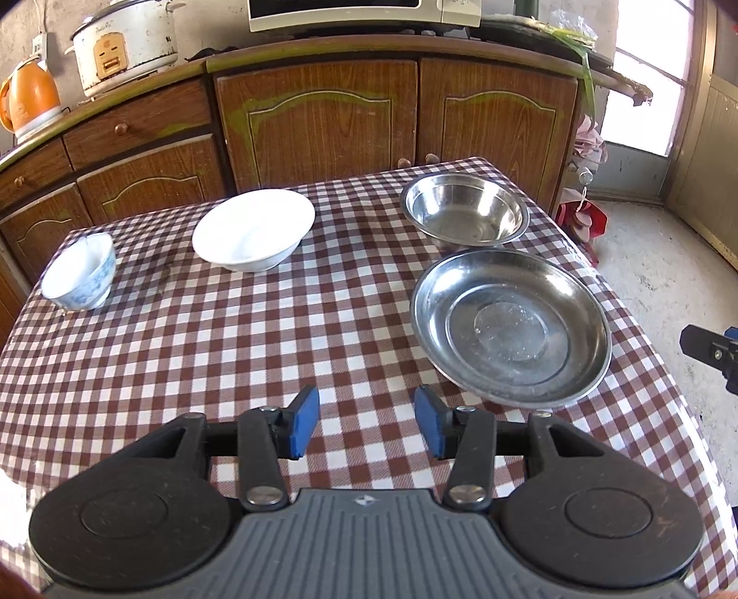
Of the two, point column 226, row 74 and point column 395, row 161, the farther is point column 395, row 161.
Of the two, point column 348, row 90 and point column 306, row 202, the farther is point column 348, row 90.
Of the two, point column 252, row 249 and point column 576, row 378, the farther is point column 252, row 249.
